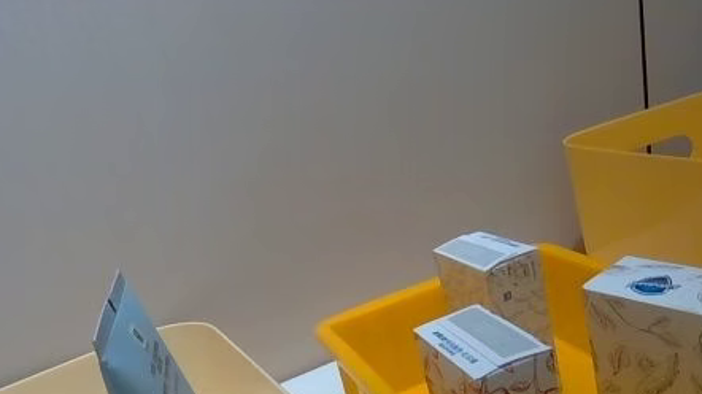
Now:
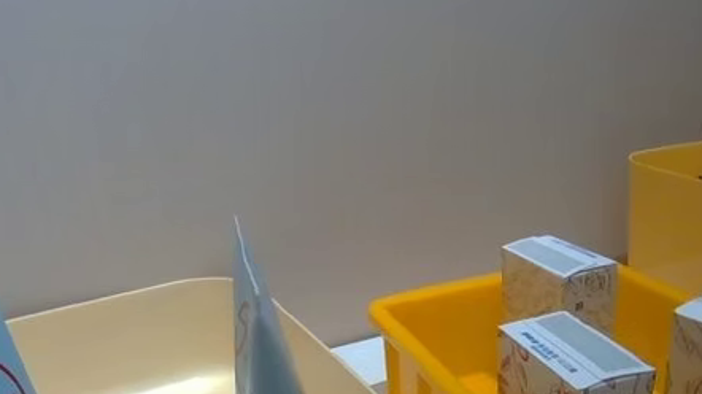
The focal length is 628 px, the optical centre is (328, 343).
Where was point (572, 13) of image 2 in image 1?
[479, 16]
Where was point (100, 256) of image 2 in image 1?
[63, 322]
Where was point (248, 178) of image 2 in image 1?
[190, 226]
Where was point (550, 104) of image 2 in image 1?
[476, 104]
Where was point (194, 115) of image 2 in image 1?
[127, 177]
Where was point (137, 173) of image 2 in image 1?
[83, 240]
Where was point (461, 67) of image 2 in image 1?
[378, 86]
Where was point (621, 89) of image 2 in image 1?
[546, 78]
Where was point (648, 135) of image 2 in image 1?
[584, 117]
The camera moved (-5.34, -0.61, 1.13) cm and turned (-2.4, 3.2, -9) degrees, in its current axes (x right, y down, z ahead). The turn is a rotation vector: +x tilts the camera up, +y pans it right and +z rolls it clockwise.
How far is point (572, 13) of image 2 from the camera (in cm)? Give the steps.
Same point in image 1: (479, 16)
Lens distortion: small
Without the rotation = (479, 16) rotated by (2.4, -3.2, 9) degrees = (497, 12)
Parallax in x = 497 - 572 = -75 px
Pixels from centre = 497 - 328 = 169 px
Depth = (focal length * move right - pixels from centre * move ahead) / parallax = (628 * (-5.34) - 169 * 1.13) / (-75) = (-3353.52 - 190.97) / (-75) = -3544.49 / (-75) = 47.3 cm
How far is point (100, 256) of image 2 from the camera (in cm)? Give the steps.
Same point in image 1: (63, 322)
Lens distortion: small
Without the rotation = (63, 322) rotated by (2.4, -3.2, 9) degrees = (29, 250)
Parallax in x = 29 - 100 = -71 px
Pixels from centre = 29 - 328 = -299 px
Depth = (focal length * move right - pixels from centre * move ahead) / parallax = (628 * (-5.34) - (-299) * 1.13) / (-71) = (-3353.52 - (-337.87)) / (-71) = -3015.65 / (-71) = 42.5 cm
